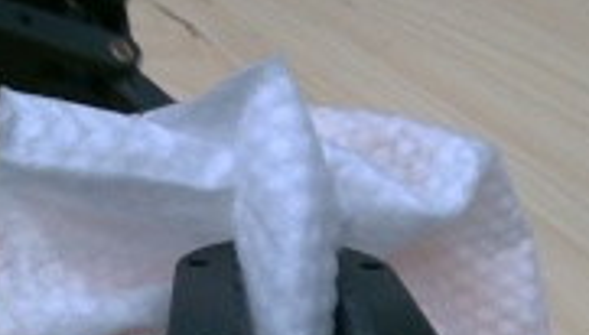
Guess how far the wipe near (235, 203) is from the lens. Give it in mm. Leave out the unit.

96

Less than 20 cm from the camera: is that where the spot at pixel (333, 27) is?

no

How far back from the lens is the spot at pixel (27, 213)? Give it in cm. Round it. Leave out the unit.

10

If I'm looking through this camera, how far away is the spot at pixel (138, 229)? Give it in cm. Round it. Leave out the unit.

10

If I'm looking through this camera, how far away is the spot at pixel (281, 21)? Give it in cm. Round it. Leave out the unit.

39

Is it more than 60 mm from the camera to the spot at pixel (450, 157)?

yes

